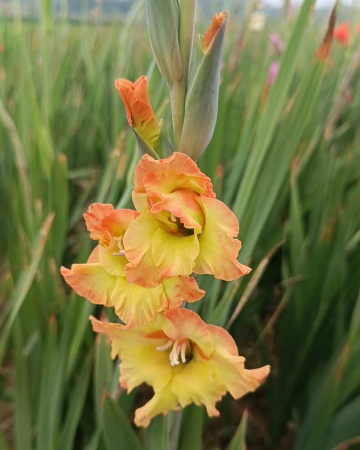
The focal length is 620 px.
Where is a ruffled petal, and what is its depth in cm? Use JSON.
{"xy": [219, 242], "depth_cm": 30.1}
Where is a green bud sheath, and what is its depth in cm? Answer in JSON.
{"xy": [204, 95], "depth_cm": 32.0}
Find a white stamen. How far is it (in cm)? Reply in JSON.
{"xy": [175, 351], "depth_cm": 34.5}
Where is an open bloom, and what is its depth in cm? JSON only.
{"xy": [179, 362], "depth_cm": 36.8}
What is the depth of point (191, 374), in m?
0.348
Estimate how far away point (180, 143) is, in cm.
33.5
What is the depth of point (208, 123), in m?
0.327
